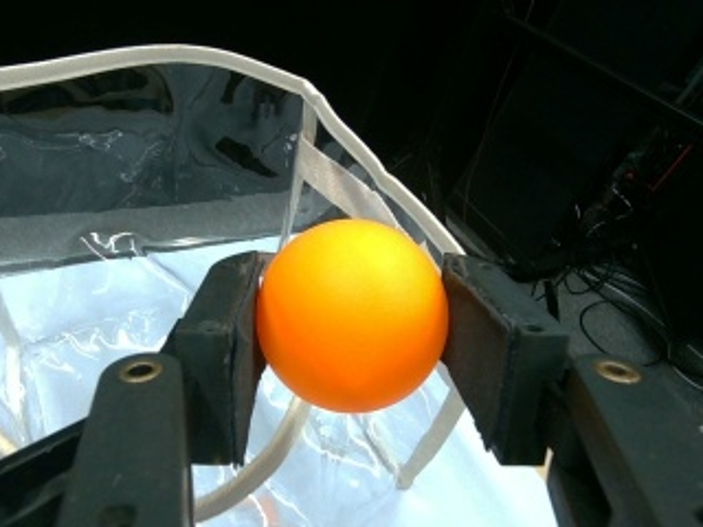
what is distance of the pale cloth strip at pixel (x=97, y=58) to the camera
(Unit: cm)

25.5 centimeters.

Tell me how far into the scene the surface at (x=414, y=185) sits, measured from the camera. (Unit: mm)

1495 millimeters.

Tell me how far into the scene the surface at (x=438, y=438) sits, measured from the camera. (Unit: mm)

266 millimeters.

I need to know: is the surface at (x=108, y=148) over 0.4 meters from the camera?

No.

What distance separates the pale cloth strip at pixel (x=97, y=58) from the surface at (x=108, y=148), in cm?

7.1 centimeters.

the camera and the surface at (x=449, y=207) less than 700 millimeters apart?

No.

